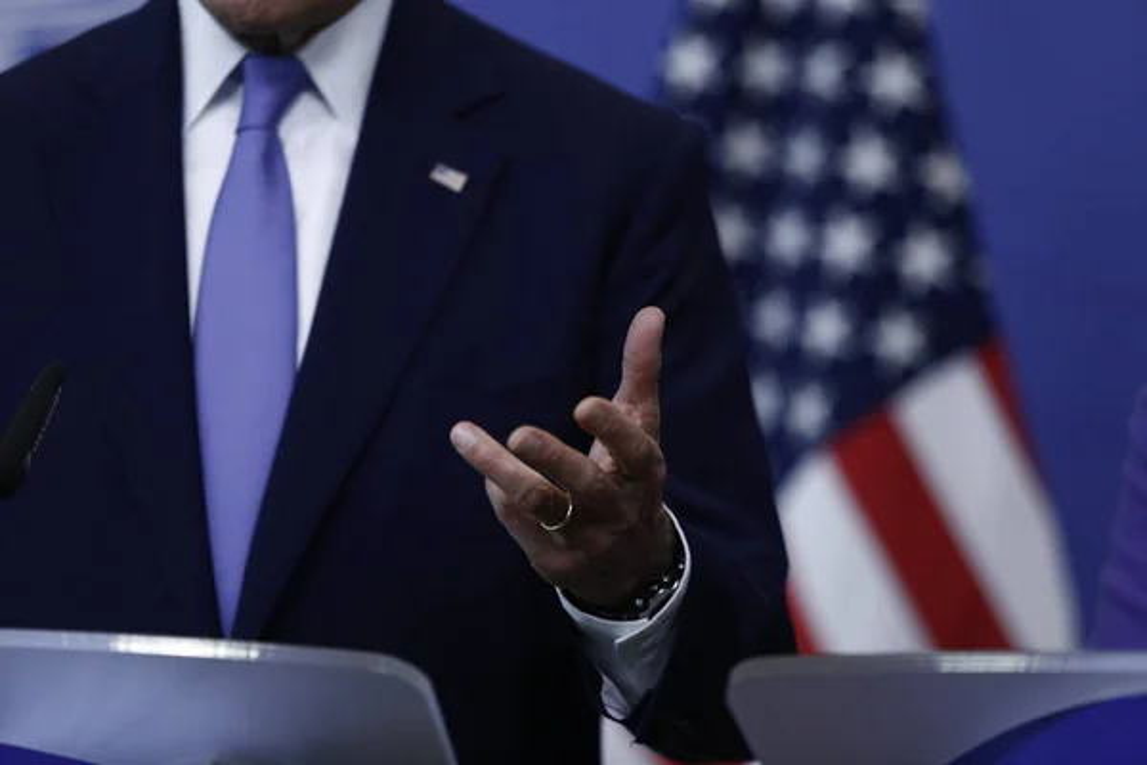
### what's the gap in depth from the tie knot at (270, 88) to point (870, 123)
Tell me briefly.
Around 3.1 feet deeper.

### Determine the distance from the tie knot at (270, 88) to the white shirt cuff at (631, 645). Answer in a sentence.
That's roughly 1.7 feet.

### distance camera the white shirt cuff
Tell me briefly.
7.3 feet or so.

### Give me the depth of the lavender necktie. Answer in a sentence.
It's 7.7 feet away.

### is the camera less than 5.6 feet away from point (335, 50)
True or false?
False

